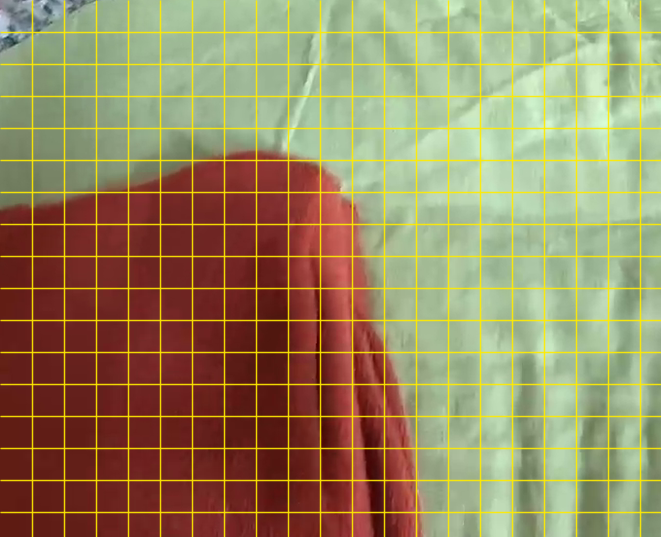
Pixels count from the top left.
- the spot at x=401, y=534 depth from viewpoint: 0.15 m
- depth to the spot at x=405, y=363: 0.21 m
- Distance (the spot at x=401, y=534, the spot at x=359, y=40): 0.24 m
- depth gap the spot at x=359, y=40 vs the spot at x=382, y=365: 0.10 m
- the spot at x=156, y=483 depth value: 0.18 m
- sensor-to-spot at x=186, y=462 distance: 0.18 m
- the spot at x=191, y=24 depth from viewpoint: 0.36 m
